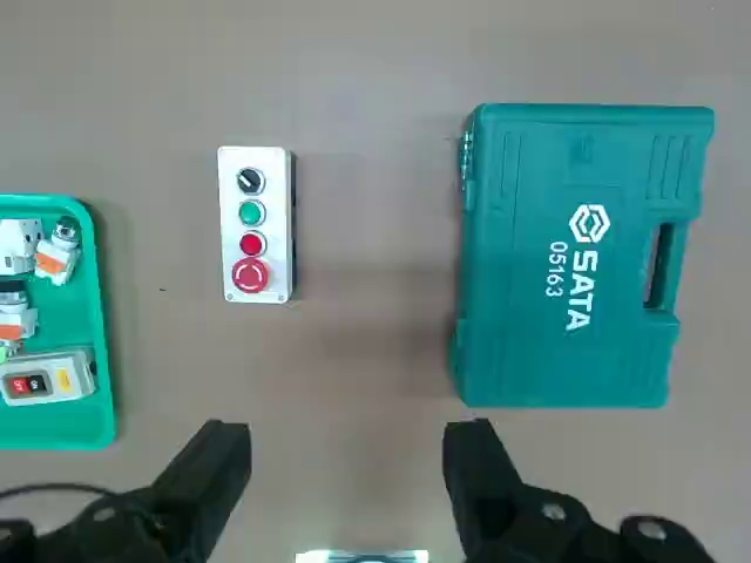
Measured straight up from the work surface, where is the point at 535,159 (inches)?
2.9 inches
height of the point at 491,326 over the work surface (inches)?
3.0 inches
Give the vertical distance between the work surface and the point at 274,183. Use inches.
2.7 inches
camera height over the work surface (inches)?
22.0 inches
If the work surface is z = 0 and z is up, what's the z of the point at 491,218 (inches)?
2.9 inches
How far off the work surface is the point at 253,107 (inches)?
0.0 inches
